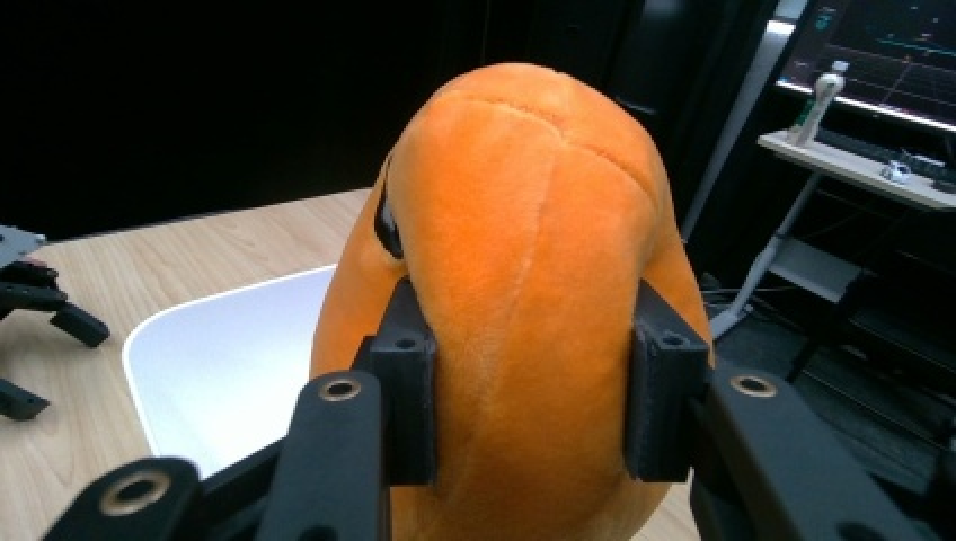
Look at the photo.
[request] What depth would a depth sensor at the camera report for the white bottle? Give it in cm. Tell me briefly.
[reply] The camera is 128.2 cm from the white bottle.
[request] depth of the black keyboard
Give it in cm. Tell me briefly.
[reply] Somewhere near 127.4 cm.
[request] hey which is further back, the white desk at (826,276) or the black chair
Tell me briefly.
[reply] The white desk is the more distant one.
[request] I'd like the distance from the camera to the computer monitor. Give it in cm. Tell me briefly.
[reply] Maybe 139.0 cm.
